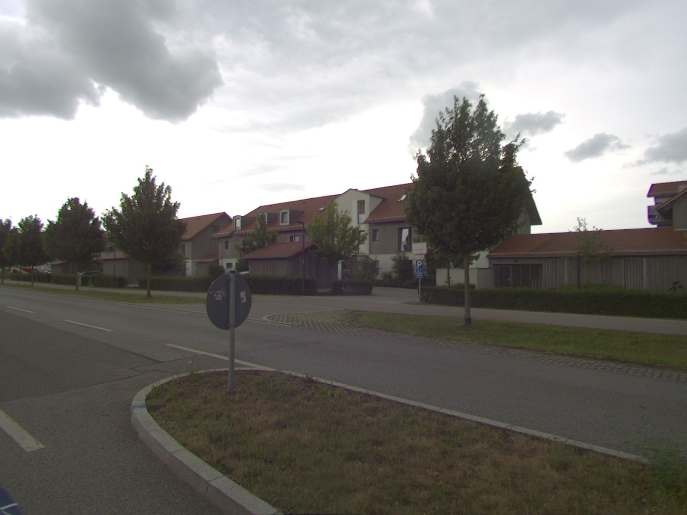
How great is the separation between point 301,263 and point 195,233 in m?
38.6

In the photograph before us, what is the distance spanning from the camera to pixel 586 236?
28.6 metres

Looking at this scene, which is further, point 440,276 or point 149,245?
point 440,276

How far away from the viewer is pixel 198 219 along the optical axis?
68.8 m

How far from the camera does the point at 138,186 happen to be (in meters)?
24.0

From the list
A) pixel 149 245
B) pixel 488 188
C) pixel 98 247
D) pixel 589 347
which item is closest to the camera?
pixel 589 347

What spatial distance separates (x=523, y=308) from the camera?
17285 mm

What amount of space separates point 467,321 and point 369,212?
93.2 ft

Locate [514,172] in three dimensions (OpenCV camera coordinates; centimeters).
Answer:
(432, -209, 1122)

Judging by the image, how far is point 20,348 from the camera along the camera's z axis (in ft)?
24.3

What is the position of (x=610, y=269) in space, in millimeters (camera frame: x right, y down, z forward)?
(17336, 738, 29240)

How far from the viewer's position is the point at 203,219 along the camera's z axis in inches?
2644

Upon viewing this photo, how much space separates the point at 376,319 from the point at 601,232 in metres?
26.7

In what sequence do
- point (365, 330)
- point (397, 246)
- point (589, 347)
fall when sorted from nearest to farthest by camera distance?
point (589, 347) < point (365, 330) < point (397, 246)

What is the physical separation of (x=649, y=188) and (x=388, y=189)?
78.1ft

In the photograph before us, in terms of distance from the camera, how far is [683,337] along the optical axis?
35.2 ft

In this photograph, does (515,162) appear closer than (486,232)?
No

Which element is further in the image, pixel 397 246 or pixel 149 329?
pixel 397 246

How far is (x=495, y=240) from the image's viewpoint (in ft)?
39.3

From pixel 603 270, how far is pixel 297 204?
34582 millimetres

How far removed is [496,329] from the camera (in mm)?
12230

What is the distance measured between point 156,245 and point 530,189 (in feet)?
67.4

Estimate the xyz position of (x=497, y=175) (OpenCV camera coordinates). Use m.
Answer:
(3.81, -1.98, 10.97)
